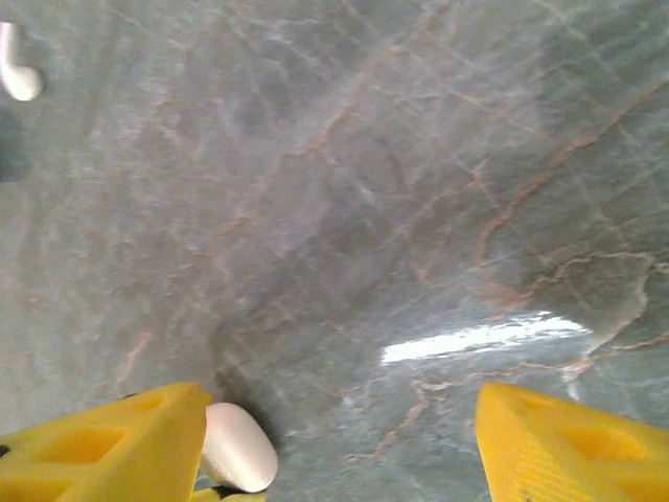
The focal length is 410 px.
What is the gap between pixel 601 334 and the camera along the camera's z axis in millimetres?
105

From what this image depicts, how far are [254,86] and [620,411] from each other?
0.471 ft

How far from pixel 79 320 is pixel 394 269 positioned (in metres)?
0.230

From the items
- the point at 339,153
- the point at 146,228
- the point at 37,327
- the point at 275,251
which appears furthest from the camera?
the point at 37,327

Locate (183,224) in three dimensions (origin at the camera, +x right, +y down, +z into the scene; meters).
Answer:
(-0.067, -0.010, 0.175)

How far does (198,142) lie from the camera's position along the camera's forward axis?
154 mm

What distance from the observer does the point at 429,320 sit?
0.129m

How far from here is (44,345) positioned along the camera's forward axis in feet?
1.012

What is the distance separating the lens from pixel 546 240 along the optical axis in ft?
0.341

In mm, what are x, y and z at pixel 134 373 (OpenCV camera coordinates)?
(-125, 77, 248)

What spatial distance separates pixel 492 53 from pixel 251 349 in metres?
0.145

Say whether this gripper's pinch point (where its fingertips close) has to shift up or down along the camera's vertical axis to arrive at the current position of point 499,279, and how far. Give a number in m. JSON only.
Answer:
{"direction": "up", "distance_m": 0.026}

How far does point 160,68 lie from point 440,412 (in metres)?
0.160

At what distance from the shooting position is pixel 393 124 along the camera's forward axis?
0.373 feet

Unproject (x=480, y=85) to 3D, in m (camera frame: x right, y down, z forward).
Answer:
(0.035, -0.040, 0.099)

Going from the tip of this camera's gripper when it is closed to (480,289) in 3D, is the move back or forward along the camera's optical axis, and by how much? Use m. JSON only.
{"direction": "forward", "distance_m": 0.024}

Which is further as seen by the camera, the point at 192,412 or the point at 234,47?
the point at 234,47

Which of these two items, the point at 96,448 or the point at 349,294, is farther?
the point at 349,294

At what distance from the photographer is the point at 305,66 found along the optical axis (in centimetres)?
12.1

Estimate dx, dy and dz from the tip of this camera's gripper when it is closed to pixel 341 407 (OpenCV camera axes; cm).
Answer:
(0.1, 2.9, 7.1)

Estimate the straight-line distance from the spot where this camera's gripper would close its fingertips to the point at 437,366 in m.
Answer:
0.052

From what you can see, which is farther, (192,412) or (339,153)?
(339,153)

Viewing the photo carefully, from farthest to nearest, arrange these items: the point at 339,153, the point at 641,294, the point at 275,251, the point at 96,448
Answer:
1. the point at 275,251
2. the point at 339,153
3. the point at 641,294
4. the point at 96,448

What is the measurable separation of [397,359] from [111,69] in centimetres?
16.0

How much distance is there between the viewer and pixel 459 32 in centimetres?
9.8

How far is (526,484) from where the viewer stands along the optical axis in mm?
70

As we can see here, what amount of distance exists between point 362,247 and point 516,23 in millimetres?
73
